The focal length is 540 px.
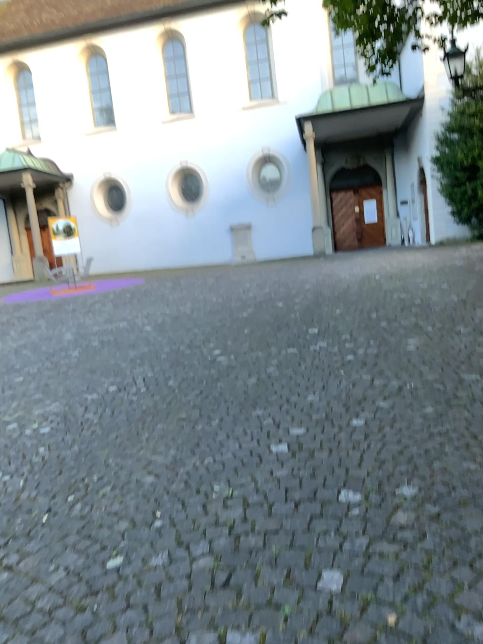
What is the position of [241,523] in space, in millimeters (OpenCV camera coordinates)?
(5, 923, 2389)

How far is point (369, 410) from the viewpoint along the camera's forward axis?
3547mm

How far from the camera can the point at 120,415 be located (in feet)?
13.6

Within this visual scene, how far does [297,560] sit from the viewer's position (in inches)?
81.4

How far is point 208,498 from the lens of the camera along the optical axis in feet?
8.73

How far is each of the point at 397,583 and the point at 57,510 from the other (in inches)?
67.5

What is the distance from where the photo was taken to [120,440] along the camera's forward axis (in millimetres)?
3605

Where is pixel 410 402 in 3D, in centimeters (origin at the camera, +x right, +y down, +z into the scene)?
(112, 58, 355)

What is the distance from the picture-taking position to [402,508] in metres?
2.32

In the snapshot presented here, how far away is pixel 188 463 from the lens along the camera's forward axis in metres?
3.12

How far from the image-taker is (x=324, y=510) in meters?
2.40

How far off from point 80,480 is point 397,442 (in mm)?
1791

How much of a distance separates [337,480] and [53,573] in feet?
4.41

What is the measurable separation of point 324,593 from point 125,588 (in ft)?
2.46

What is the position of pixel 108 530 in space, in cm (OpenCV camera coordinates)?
(-61, 99, 248)

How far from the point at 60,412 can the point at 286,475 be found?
232 centimetres

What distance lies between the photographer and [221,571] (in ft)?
6.78
